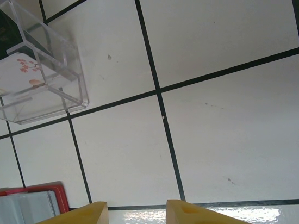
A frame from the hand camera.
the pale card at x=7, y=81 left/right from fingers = 12.1 cm left
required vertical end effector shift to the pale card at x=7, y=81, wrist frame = 2.6 cm up
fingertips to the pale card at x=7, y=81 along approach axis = 13.4 cm
